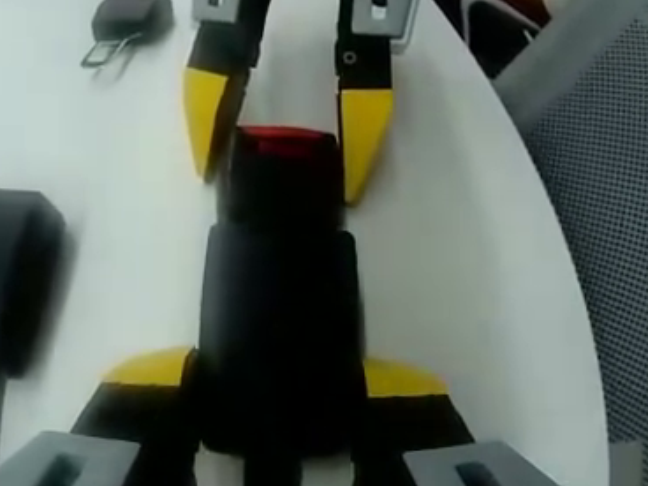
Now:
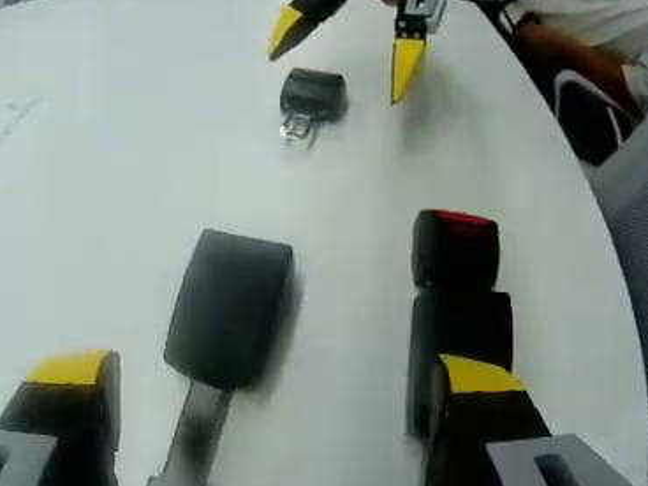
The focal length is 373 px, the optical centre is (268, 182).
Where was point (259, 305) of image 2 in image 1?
[1, 270]
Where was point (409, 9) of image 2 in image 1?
moved
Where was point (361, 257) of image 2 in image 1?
[155, 198]
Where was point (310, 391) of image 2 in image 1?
[85, 379]
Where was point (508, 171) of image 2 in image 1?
hidden
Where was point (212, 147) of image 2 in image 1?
[18, 94]
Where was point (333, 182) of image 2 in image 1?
[137, 110]
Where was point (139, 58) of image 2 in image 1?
out of view
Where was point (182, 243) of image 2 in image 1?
out of view
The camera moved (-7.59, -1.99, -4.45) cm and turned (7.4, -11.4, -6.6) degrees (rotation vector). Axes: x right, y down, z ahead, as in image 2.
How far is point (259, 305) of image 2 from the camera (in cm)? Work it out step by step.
Match in image 1: (1, 270)
Lens distortion: too large to triangulate
Estimated depth ≈ 16.8 cm
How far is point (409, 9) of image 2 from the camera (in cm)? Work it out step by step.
Match in image 1: it moved, so can't triangulate
Estimated depth ≈ 24.8 cm
